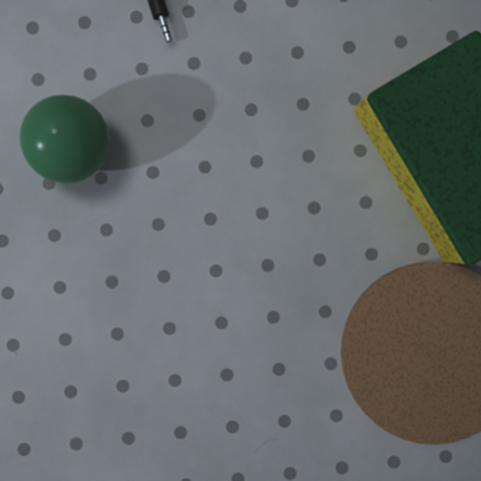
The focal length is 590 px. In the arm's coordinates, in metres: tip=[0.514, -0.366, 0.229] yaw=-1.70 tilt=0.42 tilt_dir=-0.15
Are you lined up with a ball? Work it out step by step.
Ball: pixel (64, 138)
Going straight down, the gripper lands at: (205, 288)
Offset right in the image ≈ -0.066 m
Offset up in the image ≈ 0.069 m
Image right, in the arm's axes = (cos(yaw), sin(yaw)) = (cos(-1.70), sin(-1.70)) = (-0.129, -0.992)
Image up, in the arm's axes = (-sin(yaw), cos(yaw)) = (0.992, -0.129)
Move = offset right * image right + offset up * image up = -0.066 * (-0.129, -0.992) + 0.069 * (0.992, -0.129) = (0.077, 0.057) m
Target = tip + move = (0.514, -0.366) + (0.077, 0.057) = (0.591, -0.309) m
Distance to move = sqrt(0.077^2 + 0.057^2) = 0.096 m
Lined up (within 0.02 m)? 0.096 >= 0.02, so no
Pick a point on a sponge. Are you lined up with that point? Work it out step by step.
Sponge: pixel (456, 148)
Going straight down, the gripper lands at: (205, 288)
Offset right in the image ≈ 0.117 m
Offset up in the image ≈ 0.072 m
Image right, in the arm's axes = (cos(yaw), sin(yaw)) = (cos(-1.70), sin(-1.70)) = (-0.129, -0.992)
Image up, in the arm's axes = (-sin(yaw), cos(yaw)) = (0.992, -0.129)
Move = offset right * image right + offset up * image up = 0.117 * (-0.129, -0.992) + 0.072 * (0.992, -0.129) = (0.056, -0.125) m
Target = tip + move = (0.514, -0.366) + (0.056, -0.125) = (0.570, -0.491) m
Distance to move = sqrt(0.056^2 + (-0.125)^2) = 0.137 m
Lined up (within 0.02 m)? 0.137 >= 0.02, so no
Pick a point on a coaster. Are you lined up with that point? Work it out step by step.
Coaster: pixel (430, 352)
Going straight down, the gripper lands at: (205, 288)
Offset right in the image ≈ 0.117 m
Offset up in the image ≈ -0.030 m
Image right, in the arm's axes = (cos(yaw), sin(yaw)) = (cos(-1.70), sin(-1.70)) = (-0.129, -0.992)
Image up, in the arm's axes = (-sin(yaw), cos(yaw)) = (0.992, -0.129)
Move = offset right * image right + offset up * image up = 0.117 * (-0.129, -0.992) + (-0.030) * (0.992, -0.129) = (-0.045, -0.112) m
Target = tip + move = (0.514, -0.366) + (-0.045, -0.112) = (0.469, -0.478) m
Distance to move = sqrt((-0.045)^2 + (-0.112)^2) = 0.121 m
Lined up (within 0.02 m)? 0.121 >= 0.02, so no
